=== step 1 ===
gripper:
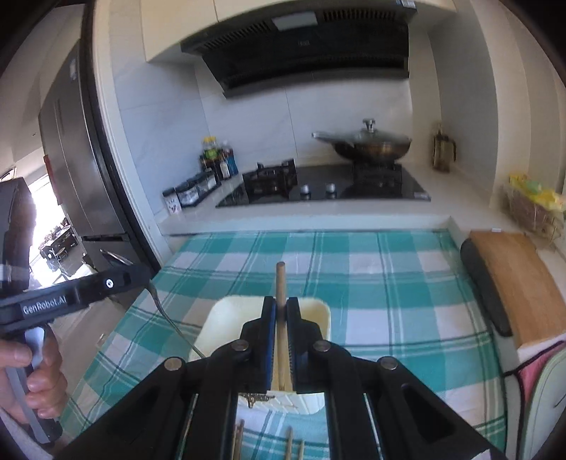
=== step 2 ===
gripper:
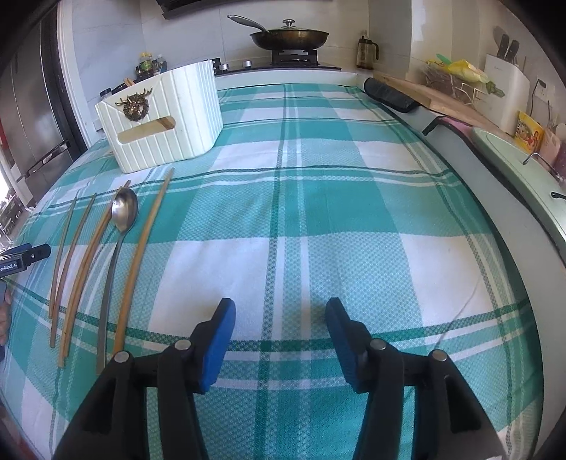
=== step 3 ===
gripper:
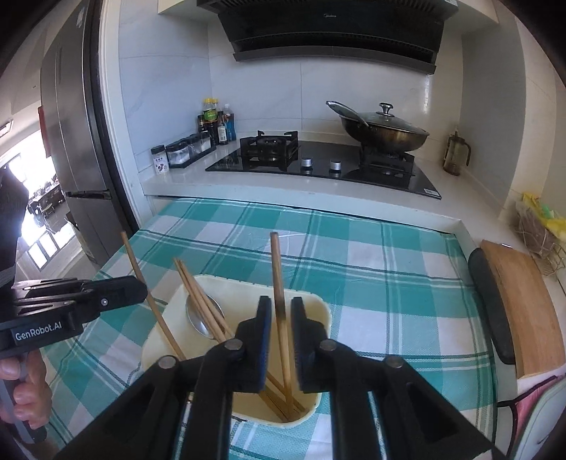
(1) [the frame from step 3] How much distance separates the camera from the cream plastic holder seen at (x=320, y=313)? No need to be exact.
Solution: The cream plastic holder seen at (x=320, y=313) is at a depth of 19cm.
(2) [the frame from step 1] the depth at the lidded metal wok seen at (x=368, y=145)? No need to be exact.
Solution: The camera depth at the lidded metal wok seen at (x=368, y=145) is 59cm.
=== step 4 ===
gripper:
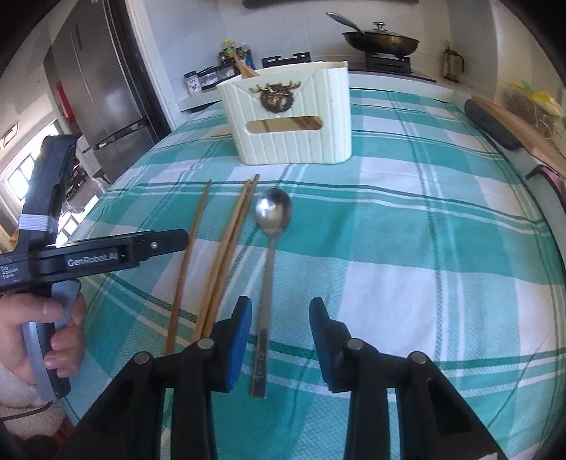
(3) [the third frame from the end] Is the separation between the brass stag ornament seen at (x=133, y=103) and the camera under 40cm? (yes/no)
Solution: yes
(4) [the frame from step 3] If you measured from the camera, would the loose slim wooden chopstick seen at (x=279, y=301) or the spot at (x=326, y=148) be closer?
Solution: Comparing the loose slim wooden chopstick seen at (x=279, y=301) and the spot at (x=326, y=148), the smaller distance from the camera belongs to the loose slim wooden chopstick seen at (x=279, y=301).
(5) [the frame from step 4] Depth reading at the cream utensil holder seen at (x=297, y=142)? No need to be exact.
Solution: The cream utensil holder seen at (x=297, y=142) has a depth from the camera of 24cm.
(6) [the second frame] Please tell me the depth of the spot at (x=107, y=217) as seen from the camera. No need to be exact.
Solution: The camera is separated from the spot at (x=107, y=217) by 19cm.
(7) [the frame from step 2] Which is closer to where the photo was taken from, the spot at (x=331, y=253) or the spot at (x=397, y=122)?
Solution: For the spot at (x=331, y=253) versus the spot at (x=397, y=122), closer to the camera is the spot at (x=331, y=253).
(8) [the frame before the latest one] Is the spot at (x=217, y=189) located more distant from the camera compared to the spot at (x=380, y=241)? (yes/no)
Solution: yes
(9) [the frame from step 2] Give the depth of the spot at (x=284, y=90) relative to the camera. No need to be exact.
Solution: The spot at (x=284, y=90) lies at roughly 49cm from the camera.
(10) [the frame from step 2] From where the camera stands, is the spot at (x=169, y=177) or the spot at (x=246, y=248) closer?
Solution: Between the spot at (x=169, y=177) and the spot at (x=246, y=248), the one closer to the camera is the spot at (x=246, y=248).
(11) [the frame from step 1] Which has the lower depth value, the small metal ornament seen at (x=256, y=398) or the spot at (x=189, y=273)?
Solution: Comparing how far the small metal ornament seen at (x=256, y=398) and the spot at (x=189, y=273) are from the camera, the nearer is the small metal ornament seen at (x=256, y=398).
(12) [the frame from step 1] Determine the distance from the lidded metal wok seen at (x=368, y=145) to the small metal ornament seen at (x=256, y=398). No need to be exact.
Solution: The vector from the lidded metal wok seen at (x=368, y=145) to the small metal ornament seen at (x=256, y=398) has a length of 69cm.
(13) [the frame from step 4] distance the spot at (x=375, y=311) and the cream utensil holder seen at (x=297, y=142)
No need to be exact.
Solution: Measured in 3D, the distance from the spot at (x=375, y=311) to the cream utensil holder seen at (x=297, y=142) is 21cm.
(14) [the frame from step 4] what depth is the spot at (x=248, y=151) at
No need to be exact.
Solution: From where the picture was taken, the spot at (x=248, y=151) is about 27cm away.
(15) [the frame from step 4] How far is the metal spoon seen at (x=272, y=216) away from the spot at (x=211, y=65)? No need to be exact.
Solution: Taking depth into account, the metal spoon seen at (x=272, y=216) and the spot at (x=211, y=65) are 112cm apart.
